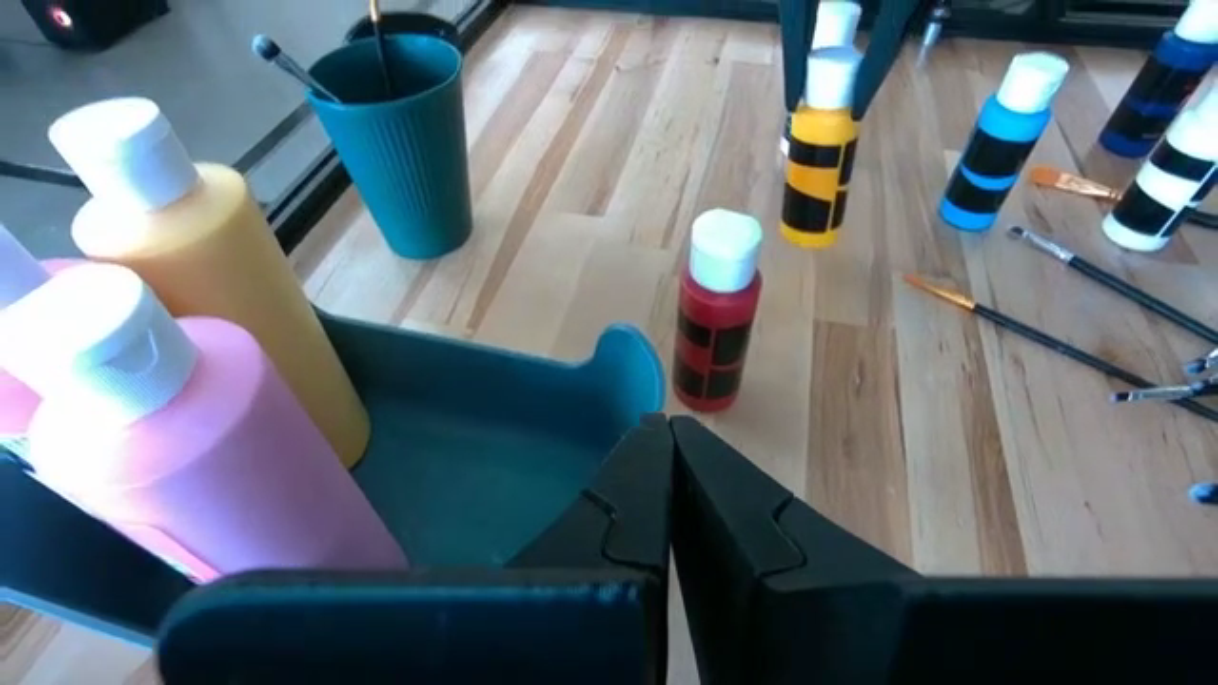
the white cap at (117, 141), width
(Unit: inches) 1.1
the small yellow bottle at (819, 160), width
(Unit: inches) 1.2
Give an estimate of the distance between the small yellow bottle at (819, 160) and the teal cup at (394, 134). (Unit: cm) 21.2
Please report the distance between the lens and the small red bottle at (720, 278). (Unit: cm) 23.9
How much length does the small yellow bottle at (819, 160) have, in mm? 99
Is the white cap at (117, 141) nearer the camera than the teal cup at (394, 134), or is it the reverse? white cap
